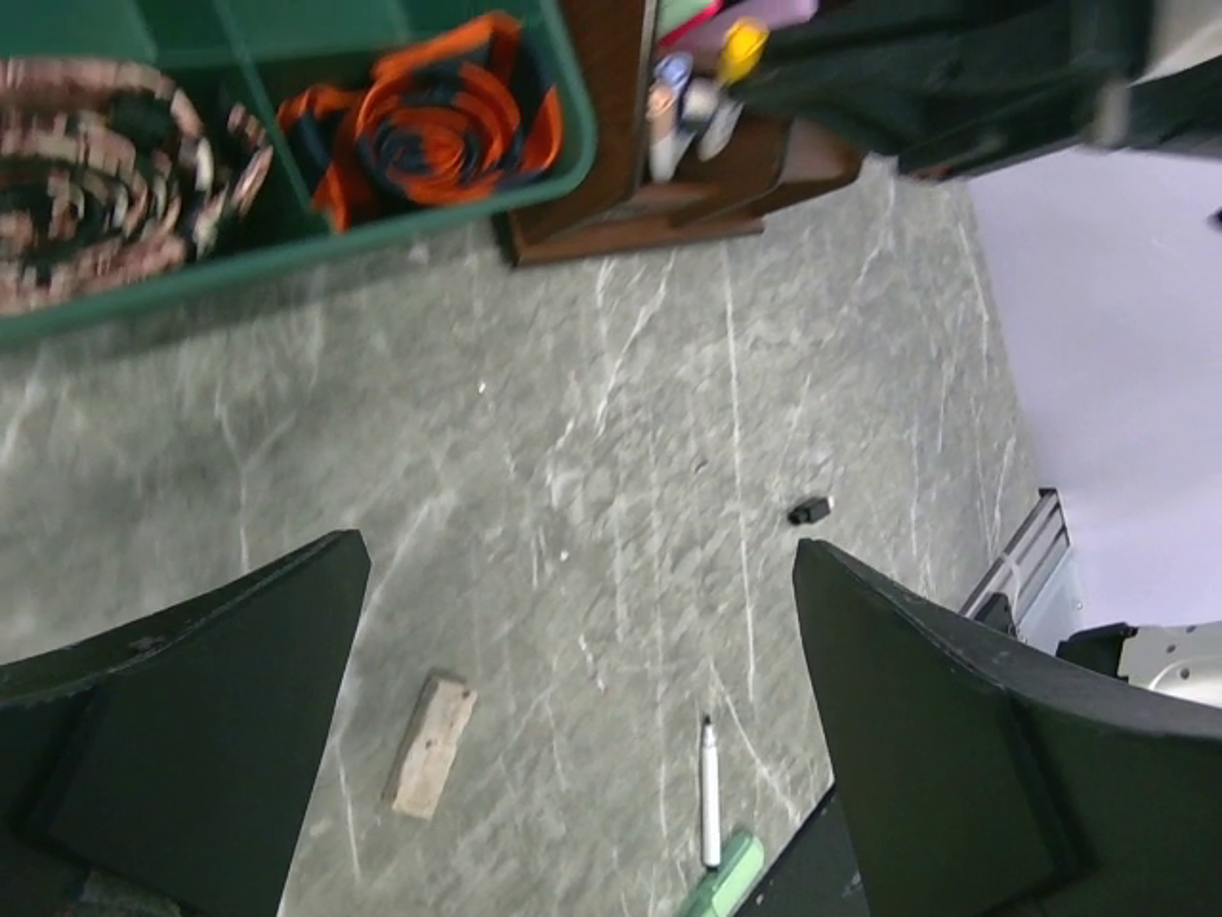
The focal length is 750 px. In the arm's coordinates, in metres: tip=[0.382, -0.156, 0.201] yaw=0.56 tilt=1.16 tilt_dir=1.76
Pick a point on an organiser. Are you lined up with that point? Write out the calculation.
Organiser: at (252, 52)
Spot straight below the gripper: (287, 556)
Error right in the image ≈ -0.044 m
Error up in the image ≈ 0.152 m
Image right, in the arm's axes = (cos(yaw), sin(yaw)) = (cos(0.56), sin(0.56)) = (0.847, 0.531)
Image up, in the arm's axes = (-sin(yaw), cos(yaw)) = (-0.531, 0.847)
Move = error right * image right + error up * image up = -0.044 * (0.847, 0.531) + 0.152 * (-0.531, 0.847) = (-0.118, 0.105) m
Target = tip + move = (0.382, -0.156) + (-0.118, 0.105) = (0.264, -0.051) m
Distance to move = sqrt((-0.118)^2 + 0.105^2) = 0.158 m
Lined up (within 0.02 m)? 0.158 >= 0.02, so no
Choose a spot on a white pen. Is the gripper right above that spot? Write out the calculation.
White pen: at (711, 793)
Spot straight below the gripper: (287, 556)
Error right in the image ≈ 0.248 m
Error up in the image ≈ -0.130 m
Image right, in the arm's axes = (cos(yaw), sin(yaw)) = (cos(0.56), sin(0.56)) = (0.847, 0.531)
Image up, in the arm's axes = (-sin(yaw), cos(yaw)) = (-0.531, 0.847)
Move = error right * image right + error up * image up = 0.248 * (0.847, 0.531) + (-0.130) * (-0.531, 0.847) = (0.279, 0.022) m
Target = tip + move = (0.382, -0.156) + (0.279, 0.022) = (0.661, -0.134) m
Distance to move = sqrt(0.279^2 + 0.022^2) = 0.280 m
Lined up (within 0.02 m)? 0.280 >= 0.02, so no
